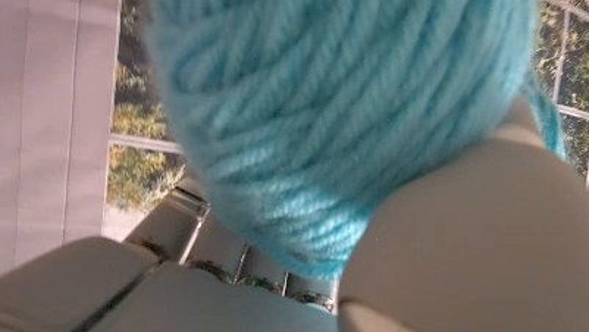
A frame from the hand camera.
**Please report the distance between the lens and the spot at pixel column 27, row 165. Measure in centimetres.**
46.1 centimetres

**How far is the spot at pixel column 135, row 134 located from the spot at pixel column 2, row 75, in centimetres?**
16.9 centimetres

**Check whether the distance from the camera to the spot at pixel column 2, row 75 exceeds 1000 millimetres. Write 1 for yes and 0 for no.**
0

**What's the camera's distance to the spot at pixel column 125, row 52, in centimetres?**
49.1 centimetres

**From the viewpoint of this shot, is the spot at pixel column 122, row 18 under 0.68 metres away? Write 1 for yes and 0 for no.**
1

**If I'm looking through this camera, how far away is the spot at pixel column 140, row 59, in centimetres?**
49.5 centimetres

